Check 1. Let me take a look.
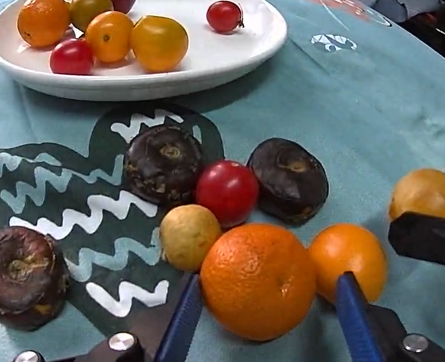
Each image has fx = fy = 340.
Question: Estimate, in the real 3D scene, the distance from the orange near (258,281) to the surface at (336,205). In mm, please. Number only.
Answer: 90

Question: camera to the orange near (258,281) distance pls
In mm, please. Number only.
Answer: 106

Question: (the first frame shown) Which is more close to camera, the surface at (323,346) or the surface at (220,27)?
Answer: surface at (323,346)

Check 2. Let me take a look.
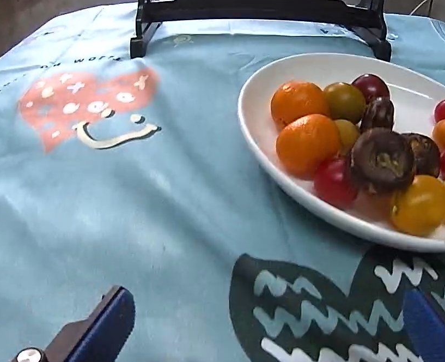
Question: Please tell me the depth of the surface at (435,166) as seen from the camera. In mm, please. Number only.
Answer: 212

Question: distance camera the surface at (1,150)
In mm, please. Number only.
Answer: 263

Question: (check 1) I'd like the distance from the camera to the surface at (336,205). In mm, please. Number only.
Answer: 177

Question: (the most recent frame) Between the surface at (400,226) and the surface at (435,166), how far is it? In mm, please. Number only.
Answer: 69

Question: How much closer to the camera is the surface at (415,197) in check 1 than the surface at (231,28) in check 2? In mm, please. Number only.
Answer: 345

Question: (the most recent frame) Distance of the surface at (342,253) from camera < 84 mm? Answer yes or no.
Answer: No.

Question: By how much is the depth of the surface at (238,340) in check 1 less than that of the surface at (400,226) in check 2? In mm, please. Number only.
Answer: 60

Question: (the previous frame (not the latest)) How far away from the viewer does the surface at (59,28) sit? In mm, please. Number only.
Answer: 225

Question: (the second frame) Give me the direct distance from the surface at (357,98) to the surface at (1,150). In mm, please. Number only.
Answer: 318

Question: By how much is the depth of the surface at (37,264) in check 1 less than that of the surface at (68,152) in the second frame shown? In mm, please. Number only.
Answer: 145

